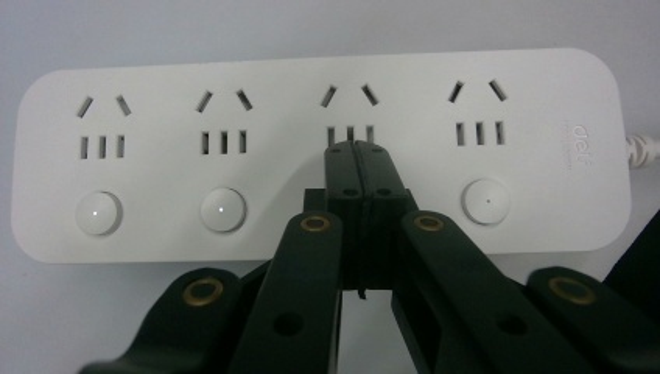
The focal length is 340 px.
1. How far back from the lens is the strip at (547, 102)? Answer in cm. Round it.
The depth is 11 centimetres.
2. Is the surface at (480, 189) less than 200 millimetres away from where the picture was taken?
yes
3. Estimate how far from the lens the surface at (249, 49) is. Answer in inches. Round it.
The camera is 6 inches from the surface at (249, 49).
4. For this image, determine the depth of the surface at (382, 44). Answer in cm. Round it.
15 centimetres from the camera.
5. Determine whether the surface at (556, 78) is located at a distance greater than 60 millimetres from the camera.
yes
